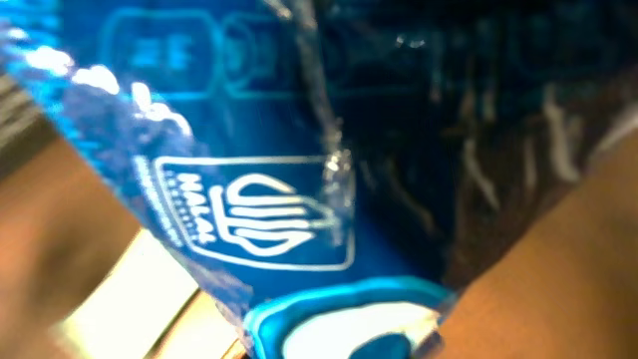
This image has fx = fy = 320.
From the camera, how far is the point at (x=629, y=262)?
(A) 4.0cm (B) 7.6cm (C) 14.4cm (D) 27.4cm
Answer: D
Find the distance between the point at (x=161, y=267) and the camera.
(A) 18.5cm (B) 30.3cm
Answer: B
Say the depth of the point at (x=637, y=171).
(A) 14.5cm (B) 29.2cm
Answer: B
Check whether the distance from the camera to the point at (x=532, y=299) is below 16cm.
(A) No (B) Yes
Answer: A
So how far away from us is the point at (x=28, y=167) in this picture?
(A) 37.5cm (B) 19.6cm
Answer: A
